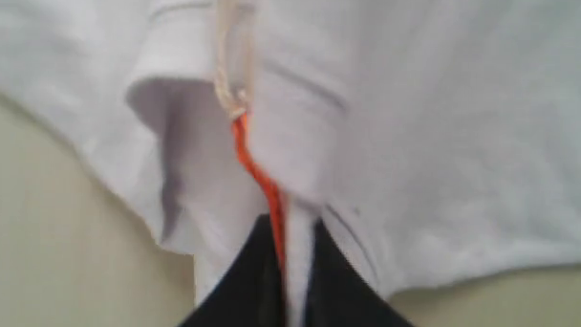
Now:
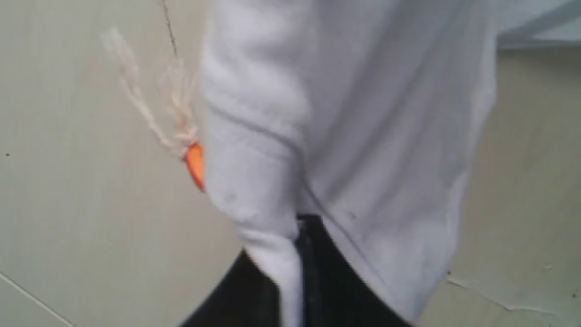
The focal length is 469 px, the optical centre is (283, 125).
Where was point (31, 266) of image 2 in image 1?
out of view
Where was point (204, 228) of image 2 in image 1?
out of view
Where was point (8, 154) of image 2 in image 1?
out of view
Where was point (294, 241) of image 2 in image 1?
on the gripper
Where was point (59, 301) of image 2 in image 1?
out of view
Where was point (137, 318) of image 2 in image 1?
out of view
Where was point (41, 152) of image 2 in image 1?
out of view
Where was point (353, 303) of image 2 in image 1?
on the gripper
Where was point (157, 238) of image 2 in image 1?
out of view
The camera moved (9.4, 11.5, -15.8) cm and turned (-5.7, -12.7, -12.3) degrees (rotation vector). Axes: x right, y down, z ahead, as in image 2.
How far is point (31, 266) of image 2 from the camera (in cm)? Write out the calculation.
Same point in image 1: out of view, so can't triangulate
Depth ≈ 52.6 cm
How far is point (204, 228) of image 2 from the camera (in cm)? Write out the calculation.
Same point in image 1: out of view, so can't triangulate
Depth ≈ 41.1 cm
